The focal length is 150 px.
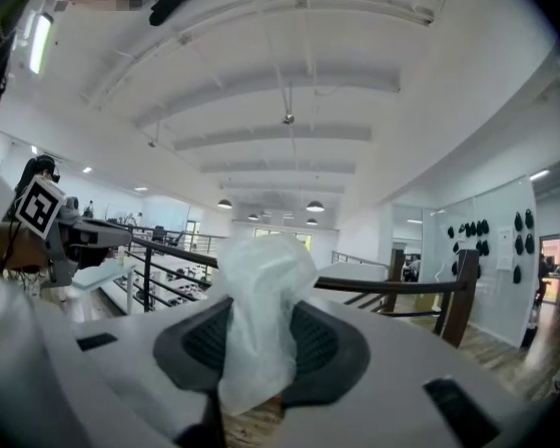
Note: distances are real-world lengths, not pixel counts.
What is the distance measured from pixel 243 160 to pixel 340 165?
3.017 metres

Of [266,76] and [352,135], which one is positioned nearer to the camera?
[266,76]

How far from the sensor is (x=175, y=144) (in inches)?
139.29

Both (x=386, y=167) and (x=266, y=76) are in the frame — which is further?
(x=386, y=167)

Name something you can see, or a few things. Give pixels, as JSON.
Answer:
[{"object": "tissue", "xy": [261, 307]}]

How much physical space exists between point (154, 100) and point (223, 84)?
1.559 m

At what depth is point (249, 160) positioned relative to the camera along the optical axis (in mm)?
4552

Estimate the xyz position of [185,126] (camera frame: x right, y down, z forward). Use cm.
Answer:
(-227.8, -237.2, 285.8)

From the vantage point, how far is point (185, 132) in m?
3.100

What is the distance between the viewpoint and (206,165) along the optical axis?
4.836m

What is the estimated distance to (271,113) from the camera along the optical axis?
100.96 inches

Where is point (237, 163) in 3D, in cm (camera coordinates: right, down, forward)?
(-139.8, -201.7, 470.0)

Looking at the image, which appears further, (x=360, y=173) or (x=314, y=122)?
(x=360, y=173)

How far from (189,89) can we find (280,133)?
2.069 m

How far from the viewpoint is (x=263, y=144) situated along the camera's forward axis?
3.603 meters

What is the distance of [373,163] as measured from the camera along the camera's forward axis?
2847 millimetres

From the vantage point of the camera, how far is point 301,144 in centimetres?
347.2

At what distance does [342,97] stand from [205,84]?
2.314m
